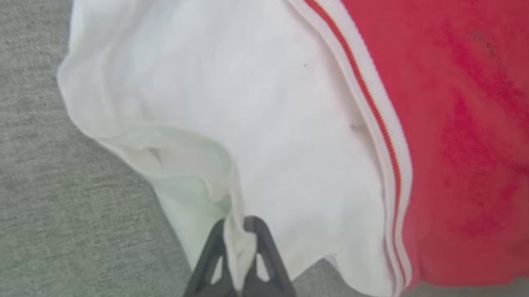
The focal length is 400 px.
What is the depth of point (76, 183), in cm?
12.3
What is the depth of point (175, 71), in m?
0.126
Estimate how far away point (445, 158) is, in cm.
15.2
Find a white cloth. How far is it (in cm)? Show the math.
Pixel: (201, 81)
Endpoints: (125, 161), (335, 65)
Apparent span = √((335 − 125)² + (161 − 65)²) = 231 px
Actual span ≈ 8.0 cm
Distance from the camera = focal length × actual span ÷ apparent span = 400 × 8.0 ÷ 231 = 13.9 cm
